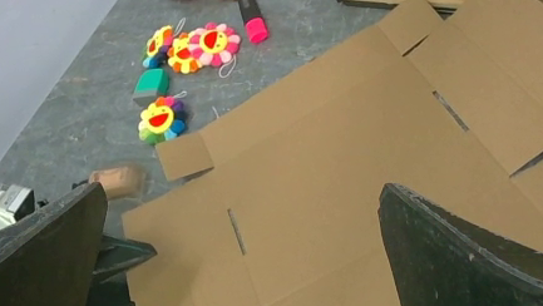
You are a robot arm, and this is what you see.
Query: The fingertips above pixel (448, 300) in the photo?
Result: yes
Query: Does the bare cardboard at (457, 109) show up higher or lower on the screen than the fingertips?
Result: higher
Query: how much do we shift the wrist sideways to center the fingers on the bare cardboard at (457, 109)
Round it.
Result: 22 centimeters right
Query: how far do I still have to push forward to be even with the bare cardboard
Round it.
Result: 25 centimeters
